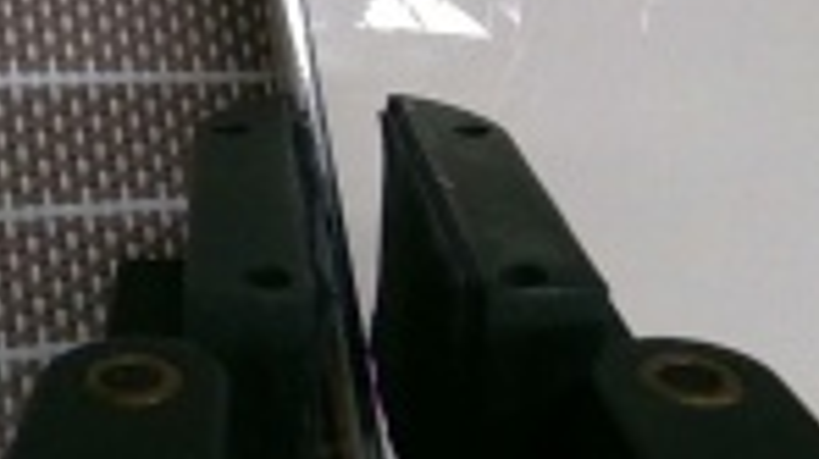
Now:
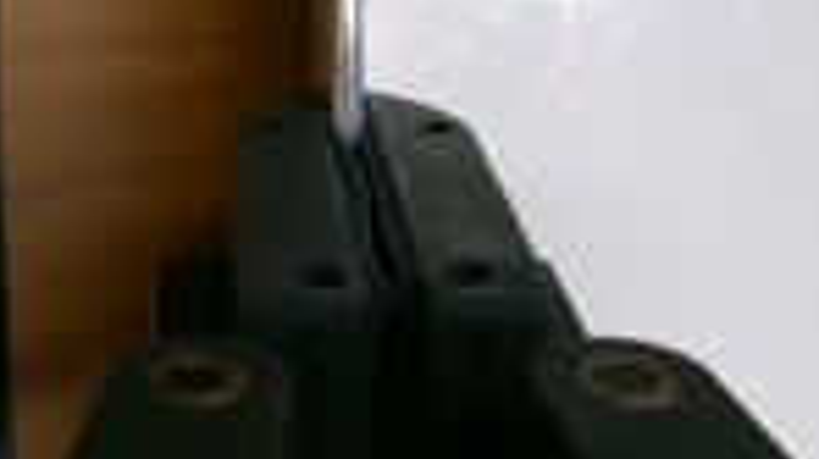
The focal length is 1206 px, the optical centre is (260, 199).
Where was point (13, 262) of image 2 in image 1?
moved
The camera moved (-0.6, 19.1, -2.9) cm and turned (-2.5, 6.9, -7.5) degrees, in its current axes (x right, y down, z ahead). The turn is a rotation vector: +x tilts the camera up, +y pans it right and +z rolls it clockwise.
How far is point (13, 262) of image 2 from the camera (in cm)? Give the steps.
Match in image 1: it moved, so can't triangulate
Estimated depth ≈ 10.5 cm
